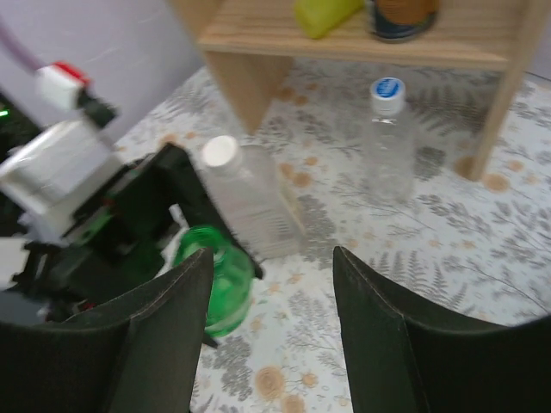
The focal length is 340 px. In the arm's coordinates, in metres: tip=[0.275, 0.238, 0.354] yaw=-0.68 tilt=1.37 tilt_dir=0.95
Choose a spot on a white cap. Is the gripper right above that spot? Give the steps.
White cap: at (389, 89)
Spot straight below the gripper: (355, 344)
Gap right in the picture ~ 0.079 m
Gap up in the picture ~ 0.208 m
Picture right, in the arm's axes = (cos(yaw), sin(yaw)) = (cos(-0.68), sin(-0.68)) = (0.778, -0.629)
Picture up, in the arm's axes = (-sin(yaw), cos(yaw)) = (0.629, 0.778)
Move = gap right * picture right + gap up * picture up = 0.079 * (0.778, -0.629) + 0.208 * (0.629, 0.778) = (0.192, 0.112) m
Target = tip + move = (0.275, 0.238) + (0.192, 0.112) = (0.467, 0.350) m
Length of the move = sqrt(0.192**2 + 0.112**2) = 0.222 m
Lined up (within 0.02 m)? 0.222 >= 0.02, so no
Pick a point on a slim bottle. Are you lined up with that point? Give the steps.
Slim bottle: at (389, 144)
Spot straight below the gripper: (355, 344)
Gap right in the picture ~ 0.074 m
Gap up in the picture ~ 0.187 m
Picture right, in the arm's axes = (cos(yaw), sin(yaw)) = (cos(-0.68), sin(-0.68)) = (0.778, -0.629)
Picture up, in the arm's axes = (-sin(yaw), cos(yaw)) = (0.629, 0.778)
Move = gap right * picture right + gap up * picture up = 0.074 * (0.778, -0.629) + 0.187 * (0.629, 0.778) = (0.175, 0.099) m
Target = tip + move = (0.275, 0.238) + (0.175, 0.099) = (0.450, 0.337) m
Length of the move = sqrt(0.175**2 + 0.099**2) = 0.201 m
Lined up (within 0.02 m)? 0.201 >= 0.02, so no
